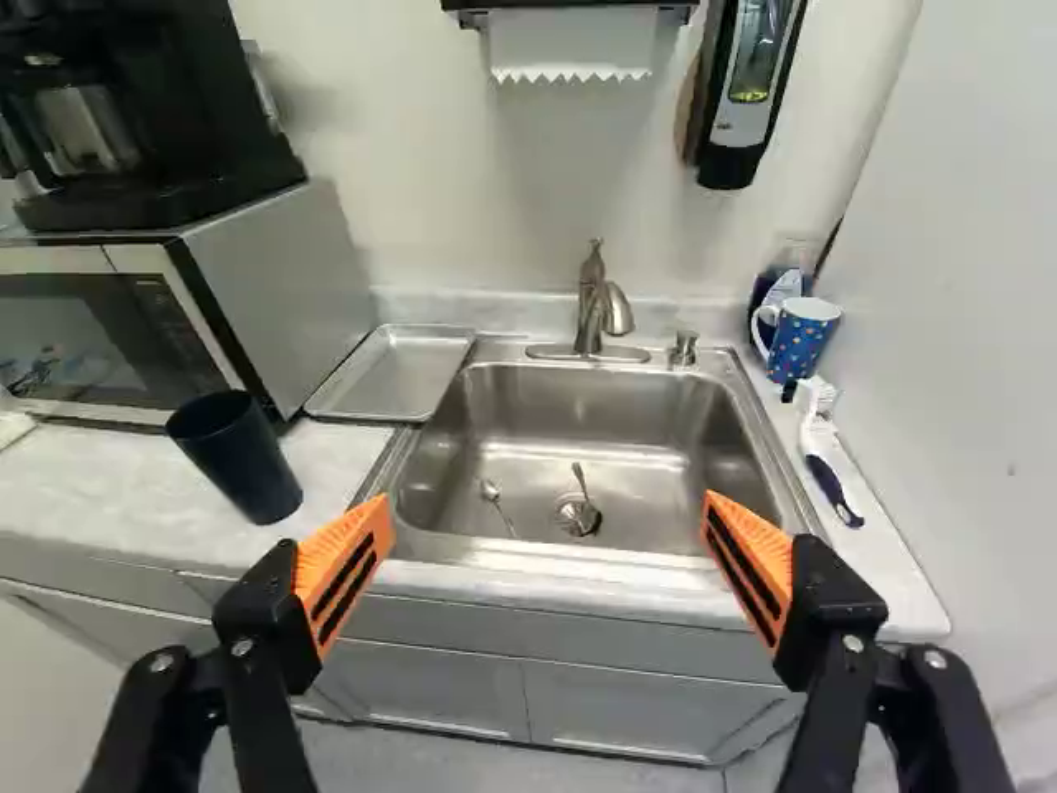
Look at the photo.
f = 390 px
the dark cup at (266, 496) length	169 mm.
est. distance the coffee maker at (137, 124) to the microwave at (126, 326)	253 mm.
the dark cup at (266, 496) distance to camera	462 mm.
